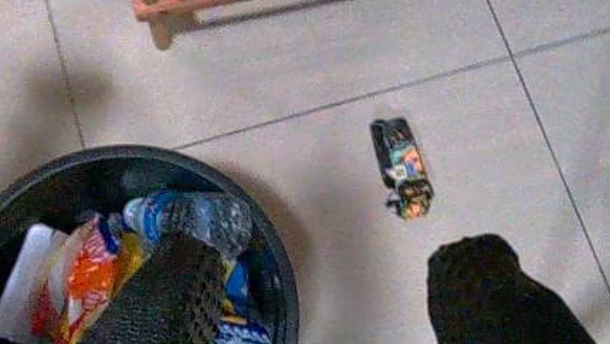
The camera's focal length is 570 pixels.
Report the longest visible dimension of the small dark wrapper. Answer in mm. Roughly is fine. My estimate is 120 mm.
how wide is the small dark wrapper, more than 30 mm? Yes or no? Yes
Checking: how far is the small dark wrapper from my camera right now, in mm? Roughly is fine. 671 mm or so.
